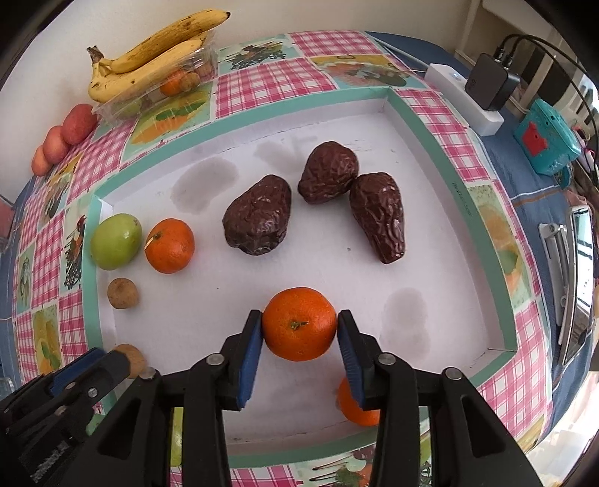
the spot at column 217, row 154 z distance from camera - 17.1 cm.
the spot at column 286, row 293 z distance from camera - 11.3 cm.
the spot at column 341, row 116 z distance from camera - 17.0 cm.
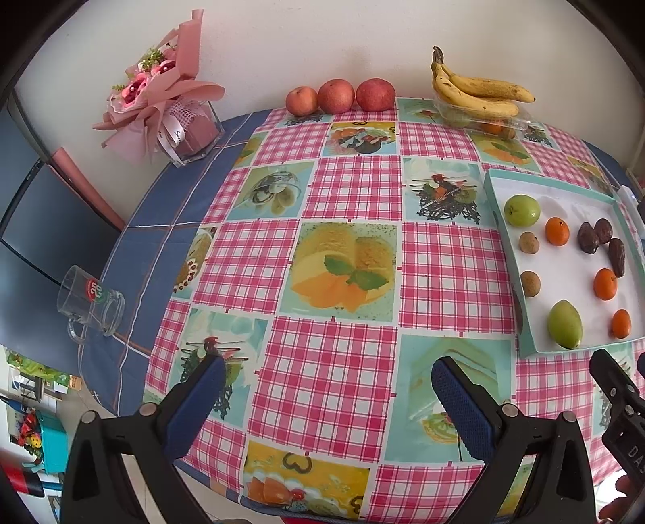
the spot at column 482, row 284 z distance from camera - 21.5 cm.
the spot at column 241, row 217 z distance from camera - 32.2 cm.
the spot at column 326, row 297 z distance from camera - 24.4 cm.
